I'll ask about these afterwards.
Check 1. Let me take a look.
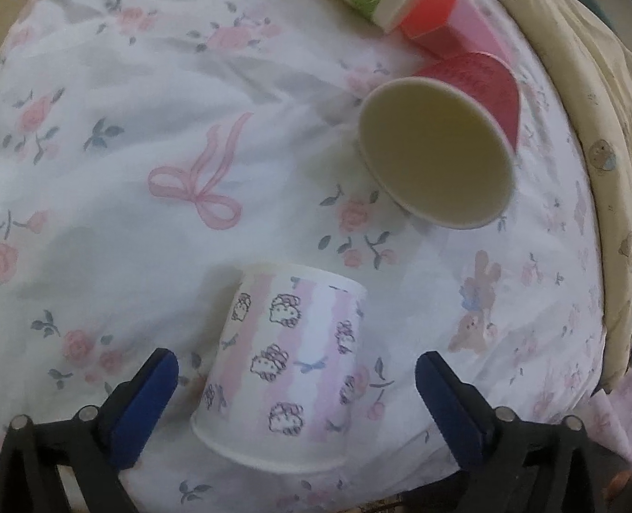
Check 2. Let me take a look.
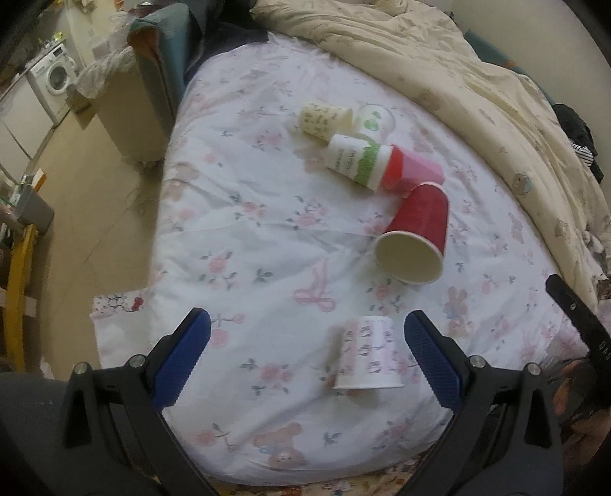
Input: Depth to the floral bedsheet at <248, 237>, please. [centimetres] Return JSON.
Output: {"value_cm": 27.8}
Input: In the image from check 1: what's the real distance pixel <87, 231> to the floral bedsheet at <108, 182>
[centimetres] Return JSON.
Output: {"value_cm": 2.5}
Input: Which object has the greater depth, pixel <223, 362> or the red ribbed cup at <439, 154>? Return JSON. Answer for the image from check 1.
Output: {"value": "red ribbed cup at <439, 154>"}
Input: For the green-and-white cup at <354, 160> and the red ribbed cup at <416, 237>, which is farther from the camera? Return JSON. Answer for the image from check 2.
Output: {"value": "green-and-white cup"}
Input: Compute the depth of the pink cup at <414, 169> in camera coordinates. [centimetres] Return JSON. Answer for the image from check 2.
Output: {"value_cm": 29.4}
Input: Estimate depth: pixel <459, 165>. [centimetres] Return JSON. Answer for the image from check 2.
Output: {"value_cm": 37.9}
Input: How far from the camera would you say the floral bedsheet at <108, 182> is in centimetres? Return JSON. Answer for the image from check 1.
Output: {"value_cm": 10.7}
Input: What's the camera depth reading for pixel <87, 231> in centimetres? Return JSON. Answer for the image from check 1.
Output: {"value_cm": 10.2}
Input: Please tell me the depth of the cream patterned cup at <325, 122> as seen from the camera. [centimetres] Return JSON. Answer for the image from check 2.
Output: {"value_cm": 31.8}
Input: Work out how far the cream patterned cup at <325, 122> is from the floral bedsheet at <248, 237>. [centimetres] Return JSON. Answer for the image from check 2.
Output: {"value_cm": 20.3}
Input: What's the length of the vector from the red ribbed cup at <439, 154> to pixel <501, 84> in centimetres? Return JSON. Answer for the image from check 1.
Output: {"value_cm": 7.5}
